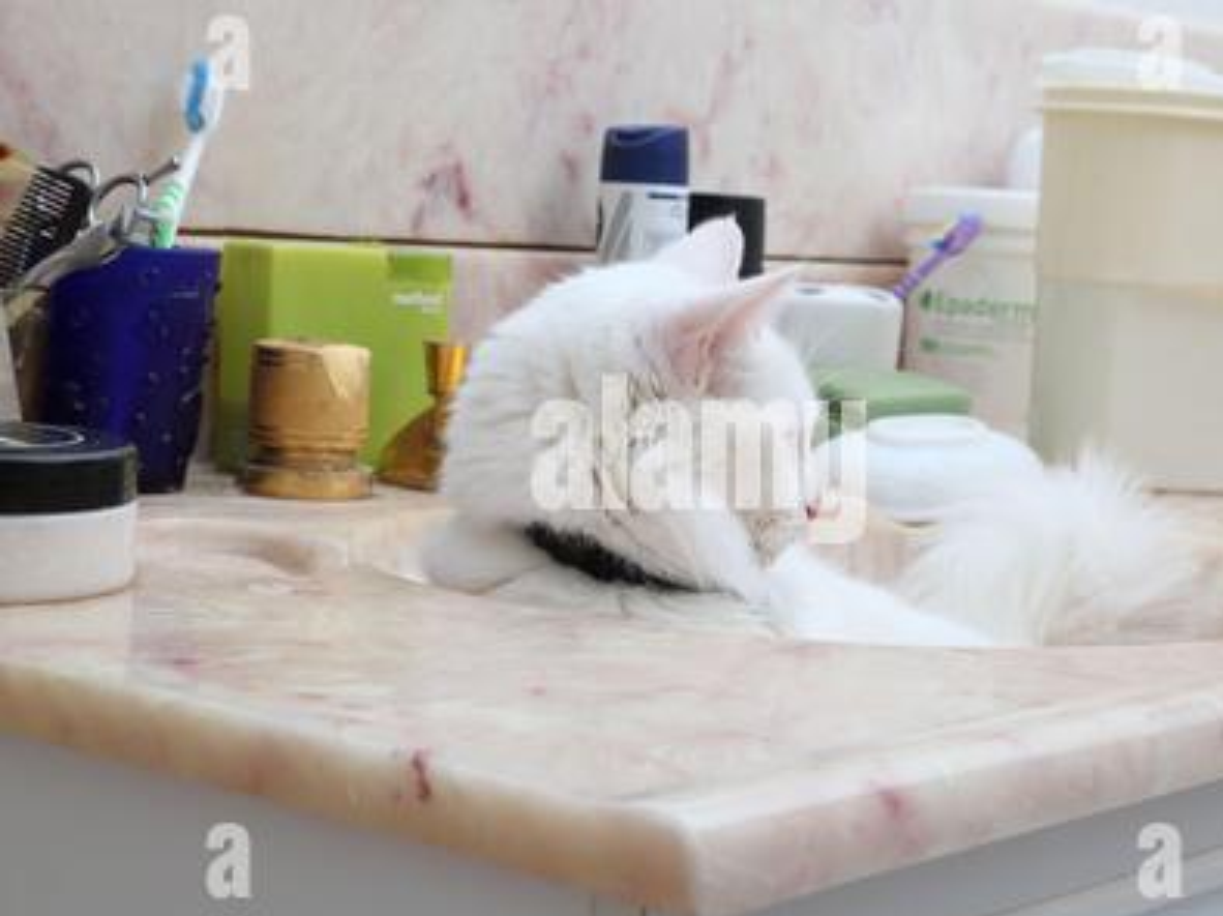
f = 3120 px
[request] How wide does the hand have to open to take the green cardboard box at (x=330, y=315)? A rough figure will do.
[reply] 0.1 m.
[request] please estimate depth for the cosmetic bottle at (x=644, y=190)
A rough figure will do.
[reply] 1.5 m.
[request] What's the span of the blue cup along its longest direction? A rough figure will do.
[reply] 0.1 m.
